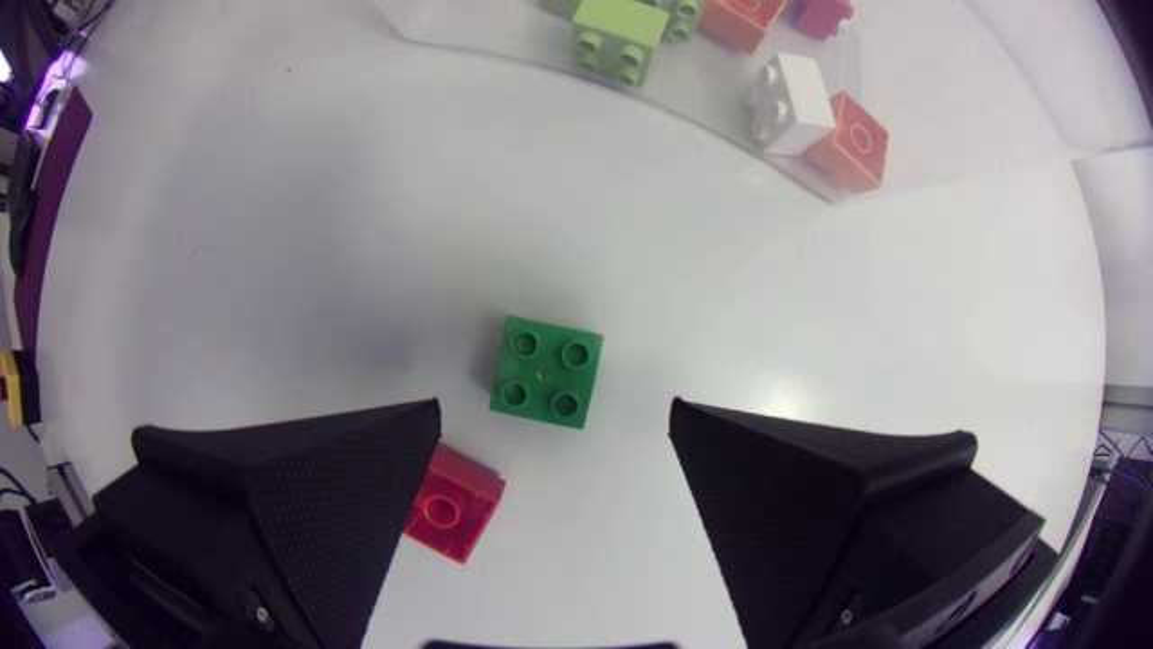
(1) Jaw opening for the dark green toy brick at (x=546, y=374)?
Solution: That'd be about 0.031m.
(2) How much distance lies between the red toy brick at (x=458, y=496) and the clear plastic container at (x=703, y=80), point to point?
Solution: Close to 0.178m.
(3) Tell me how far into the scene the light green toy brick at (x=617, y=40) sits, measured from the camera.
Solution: Roughly 0.117m from the viewpoint.
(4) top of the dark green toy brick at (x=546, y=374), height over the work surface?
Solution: Its top is 0.023m up.
